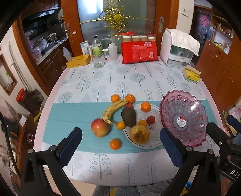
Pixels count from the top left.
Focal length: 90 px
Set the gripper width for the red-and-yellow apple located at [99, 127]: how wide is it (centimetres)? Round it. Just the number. 7
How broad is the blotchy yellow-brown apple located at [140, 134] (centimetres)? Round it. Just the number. 7
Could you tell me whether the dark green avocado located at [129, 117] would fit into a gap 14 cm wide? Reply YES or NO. YES
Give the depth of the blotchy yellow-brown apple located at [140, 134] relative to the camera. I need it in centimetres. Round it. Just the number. 29
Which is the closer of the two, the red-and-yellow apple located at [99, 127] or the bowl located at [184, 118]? red-and-yellow apple
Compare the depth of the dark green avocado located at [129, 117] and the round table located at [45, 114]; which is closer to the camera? dark green avocado
